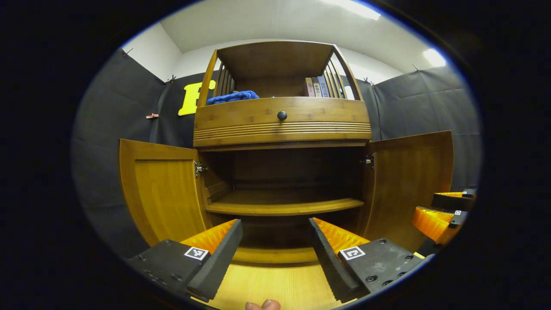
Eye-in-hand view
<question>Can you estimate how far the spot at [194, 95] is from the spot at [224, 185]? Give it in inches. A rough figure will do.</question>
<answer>31 in</answer>
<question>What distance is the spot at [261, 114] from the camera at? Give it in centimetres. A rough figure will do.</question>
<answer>37 cm</answer>
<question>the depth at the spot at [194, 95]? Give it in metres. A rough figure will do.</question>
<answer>0.81 m</answer>
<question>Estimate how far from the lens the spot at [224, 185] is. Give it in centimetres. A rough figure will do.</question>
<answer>62 cm</answer>
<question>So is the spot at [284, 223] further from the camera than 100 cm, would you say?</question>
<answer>No</answer>
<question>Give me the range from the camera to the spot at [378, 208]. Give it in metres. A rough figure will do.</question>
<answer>0.28 m</answer>
